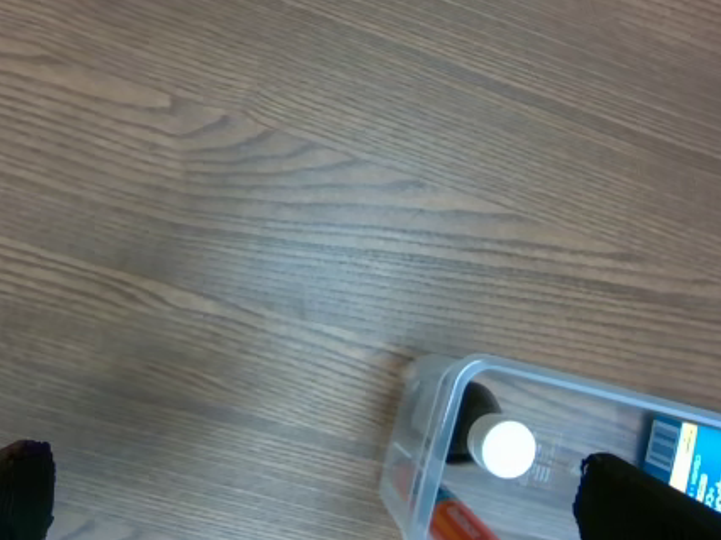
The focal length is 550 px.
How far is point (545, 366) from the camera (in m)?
0.41
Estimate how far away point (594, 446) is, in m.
0.42
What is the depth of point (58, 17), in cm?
35.6
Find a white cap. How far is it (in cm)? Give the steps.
Location: (501, 440)
Opposite edges: (472, 425), (531, 465)
Size in the image = sqrt((531 - 472)^2 + (465 - 425)^2) = 71 px
Real size ≈ 3.5 cm
Depth = focal length * real size / size in the image = 550 * 3.5 / 71 = 27.1 cm
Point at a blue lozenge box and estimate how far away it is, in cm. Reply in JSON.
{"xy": [711, 462], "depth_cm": 39.2}
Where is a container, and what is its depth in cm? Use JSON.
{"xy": [584, 415], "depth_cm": 41.8}
